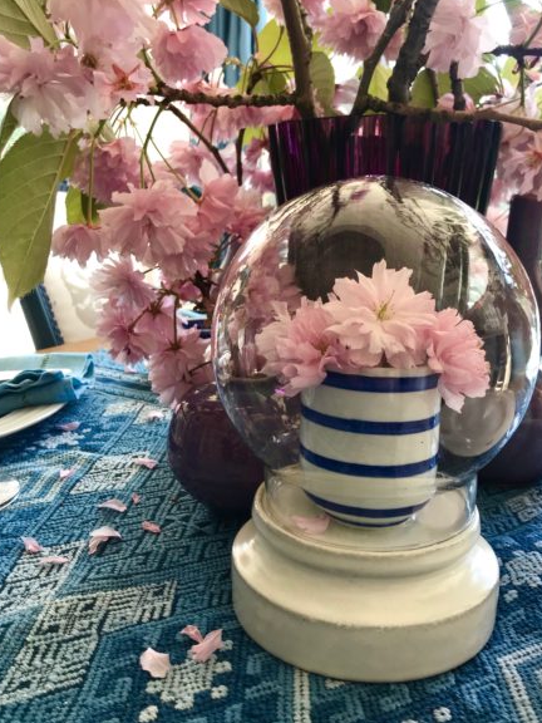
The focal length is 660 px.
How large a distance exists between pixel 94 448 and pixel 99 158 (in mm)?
306

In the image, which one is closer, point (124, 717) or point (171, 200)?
point (124, 717)

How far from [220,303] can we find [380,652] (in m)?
0.23

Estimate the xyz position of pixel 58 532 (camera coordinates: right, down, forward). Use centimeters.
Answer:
(-15, 12, 48)

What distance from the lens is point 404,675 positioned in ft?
1.10

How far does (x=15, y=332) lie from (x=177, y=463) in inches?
73.1

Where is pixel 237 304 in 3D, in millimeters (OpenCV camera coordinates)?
(-21, -36, 422)

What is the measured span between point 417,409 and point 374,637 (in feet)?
0.38

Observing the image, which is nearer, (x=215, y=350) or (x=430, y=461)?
(x=430, y=461)

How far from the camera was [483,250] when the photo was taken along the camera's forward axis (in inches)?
16.1

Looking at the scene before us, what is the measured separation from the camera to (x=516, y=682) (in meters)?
0.33

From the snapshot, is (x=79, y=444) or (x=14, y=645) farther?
(x=79, y=444)

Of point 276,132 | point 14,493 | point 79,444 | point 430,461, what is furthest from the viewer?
point 79,444

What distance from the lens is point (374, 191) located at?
1.32ft

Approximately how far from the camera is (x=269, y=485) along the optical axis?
0.44m

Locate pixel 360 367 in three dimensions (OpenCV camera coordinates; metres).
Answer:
(0.04, 0.00, 0.32)

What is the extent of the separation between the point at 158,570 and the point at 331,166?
0.28 metres

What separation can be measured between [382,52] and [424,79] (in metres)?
0.08

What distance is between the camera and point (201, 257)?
0.40m

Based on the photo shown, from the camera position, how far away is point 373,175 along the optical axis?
410 mm

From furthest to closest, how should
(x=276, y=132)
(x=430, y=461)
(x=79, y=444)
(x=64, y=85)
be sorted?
(x=79, y=444) > (x=276, y=132) > (x=430, y=461) > (x=64, y=85)

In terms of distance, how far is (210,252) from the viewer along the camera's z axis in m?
0.41

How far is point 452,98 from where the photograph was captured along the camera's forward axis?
0.45 m
